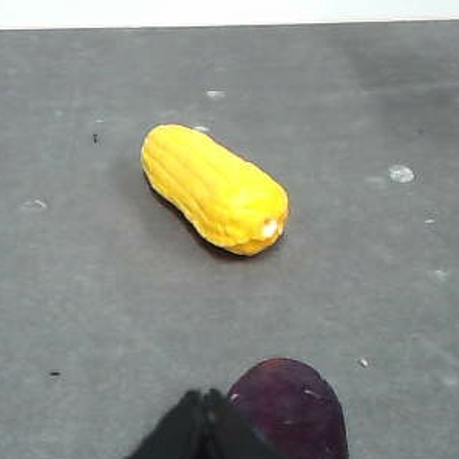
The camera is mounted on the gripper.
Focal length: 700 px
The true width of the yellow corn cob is five centimetres.
